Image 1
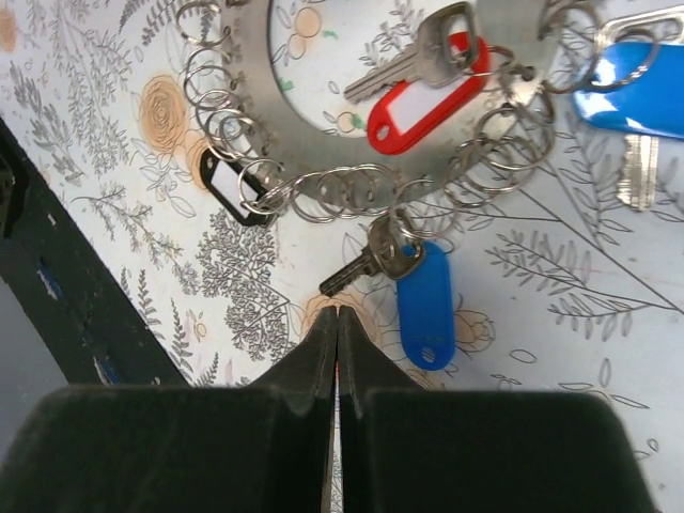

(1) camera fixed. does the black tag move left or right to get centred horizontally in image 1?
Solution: right
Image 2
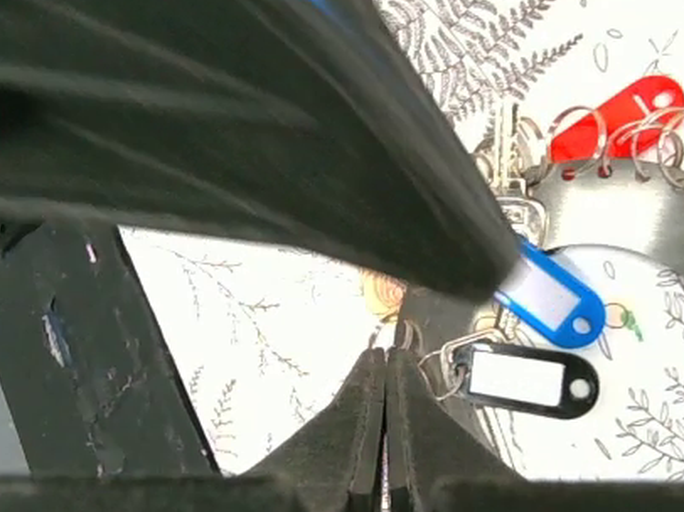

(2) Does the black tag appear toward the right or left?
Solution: right
